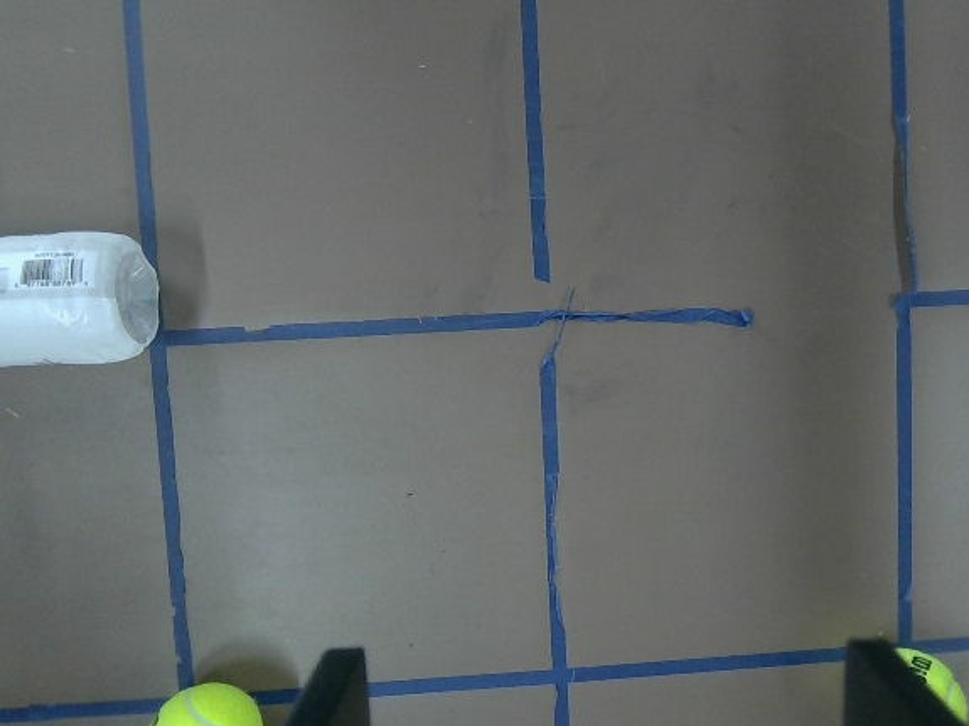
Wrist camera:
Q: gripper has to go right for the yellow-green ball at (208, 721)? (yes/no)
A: No
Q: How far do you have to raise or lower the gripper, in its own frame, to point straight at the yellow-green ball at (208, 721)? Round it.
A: Down 17 cm
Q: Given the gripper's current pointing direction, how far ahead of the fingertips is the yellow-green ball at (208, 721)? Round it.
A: Around 28 cm
